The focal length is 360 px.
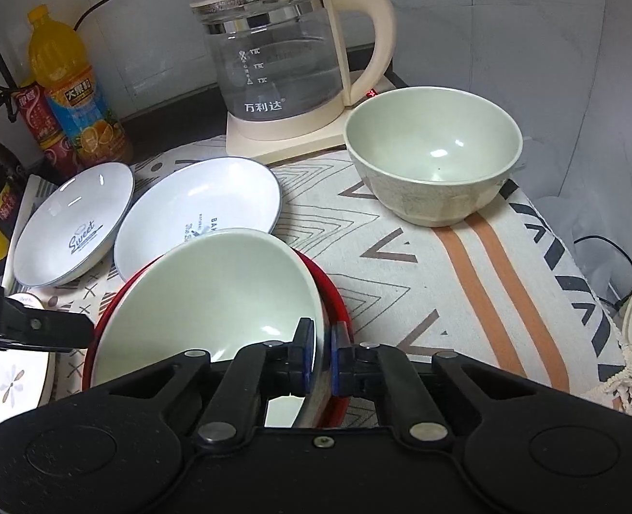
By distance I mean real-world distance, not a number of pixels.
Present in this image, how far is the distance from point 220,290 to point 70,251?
289mm

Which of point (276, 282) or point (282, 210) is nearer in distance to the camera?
point (276, 282)

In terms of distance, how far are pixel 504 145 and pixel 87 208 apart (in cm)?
47.7

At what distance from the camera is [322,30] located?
0.298m

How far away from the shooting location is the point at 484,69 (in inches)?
21.34

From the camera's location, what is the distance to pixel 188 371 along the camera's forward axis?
3.23 inches

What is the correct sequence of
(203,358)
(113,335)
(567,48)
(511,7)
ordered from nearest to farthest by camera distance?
(203,358)
(113,335)
(511,7)
(567,48)

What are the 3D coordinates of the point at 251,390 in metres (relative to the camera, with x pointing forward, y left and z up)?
(0.073, 0.014, -0.029)

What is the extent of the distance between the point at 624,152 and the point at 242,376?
0.914m

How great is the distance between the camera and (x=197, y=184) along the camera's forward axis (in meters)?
0.360

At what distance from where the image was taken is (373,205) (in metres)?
0.324

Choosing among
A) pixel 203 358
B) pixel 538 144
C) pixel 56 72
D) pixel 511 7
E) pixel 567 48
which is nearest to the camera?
pixel 203 358

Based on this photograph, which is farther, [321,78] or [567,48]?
[567,48]

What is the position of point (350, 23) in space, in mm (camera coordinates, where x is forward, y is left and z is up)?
(448, -49, 341)

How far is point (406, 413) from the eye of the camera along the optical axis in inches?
2.47

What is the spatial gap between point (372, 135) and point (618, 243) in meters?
0.804

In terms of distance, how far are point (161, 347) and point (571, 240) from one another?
0.910m

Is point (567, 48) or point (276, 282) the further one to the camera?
point (567, 48)

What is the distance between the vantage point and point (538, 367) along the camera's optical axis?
0.671ft

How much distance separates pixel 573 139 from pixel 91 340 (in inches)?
40.16

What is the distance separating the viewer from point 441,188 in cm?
22.4

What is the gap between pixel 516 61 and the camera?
534 mm

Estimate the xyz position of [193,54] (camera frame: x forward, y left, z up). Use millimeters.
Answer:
(435, 178, 286)
